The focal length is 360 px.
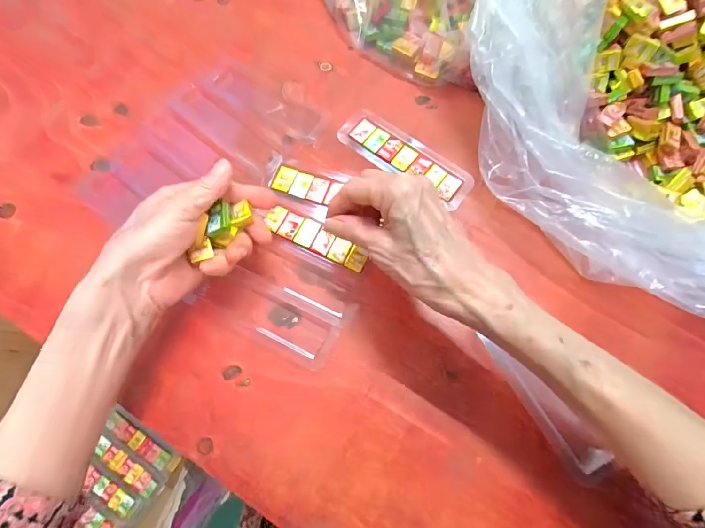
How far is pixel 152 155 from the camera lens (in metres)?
0.360

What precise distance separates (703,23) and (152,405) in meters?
0.589

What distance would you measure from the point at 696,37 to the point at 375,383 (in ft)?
1.432

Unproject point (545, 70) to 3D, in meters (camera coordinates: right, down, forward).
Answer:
(0.164, -0.165, 0.310)

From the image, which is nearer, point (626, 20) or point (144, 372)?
point (144, 372)

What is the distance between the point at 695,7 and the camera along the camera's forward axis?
34.3 cm

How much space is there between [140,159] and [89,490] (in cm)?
52.7

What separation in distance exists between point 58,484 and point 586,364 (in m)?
0.305

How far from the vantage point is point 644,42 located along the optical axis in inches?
13.27

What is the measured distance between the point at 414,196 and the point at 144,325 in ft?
0.626

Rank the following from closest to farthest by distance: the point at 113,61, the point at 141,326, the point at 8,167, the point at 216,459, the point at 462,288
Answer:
the point at 462,288 < the point at 141,326 < the point at 216,459 < the point at 8,167 < the point at 113,61

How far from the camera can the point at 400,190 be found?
0.218 m

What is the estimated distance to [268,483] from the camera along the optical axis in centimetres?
26.5

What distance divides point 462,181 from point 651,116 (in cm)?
18.4

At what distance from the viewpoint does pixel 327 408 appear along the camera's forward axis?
285 mm

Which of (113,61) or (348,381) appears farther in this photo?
(113,61)

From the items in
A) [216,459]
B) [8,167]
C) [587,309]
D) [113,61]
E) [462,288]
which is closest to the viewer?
[462,288]

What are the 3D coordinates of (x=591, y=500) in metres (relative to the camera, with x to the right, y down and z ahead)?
(0.174, 0.172, 0.265)

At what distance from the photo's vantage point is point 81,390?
0.699ft

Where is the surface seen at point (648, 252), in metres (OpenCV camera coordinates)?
(0.231, -0.009, 0.284)

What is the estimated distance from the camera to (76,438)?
0.710ft

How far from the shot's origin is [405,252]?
0.724 feet

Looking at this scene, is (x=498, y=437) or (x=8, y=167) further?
(x=8, y=167)
